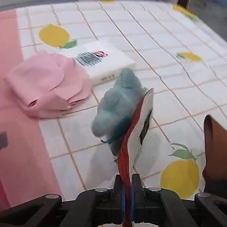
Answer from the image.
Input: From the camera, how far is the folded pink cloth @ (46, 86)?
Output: Around 0.225 metres
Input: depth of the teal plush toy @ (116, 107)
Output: Around 0.146 metres
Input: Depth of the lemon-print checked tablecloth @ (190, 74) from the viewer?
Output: Around 0.301 metres
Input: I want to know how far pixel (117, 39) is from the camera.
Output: Around 0.336 metres
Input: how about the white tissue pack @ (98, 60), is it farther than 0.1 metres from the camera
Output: Yes
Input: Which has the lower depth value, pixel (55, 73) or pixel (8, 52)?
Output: Pixel (55, 73)
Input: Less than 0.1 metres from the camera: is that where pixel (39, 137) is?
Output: No
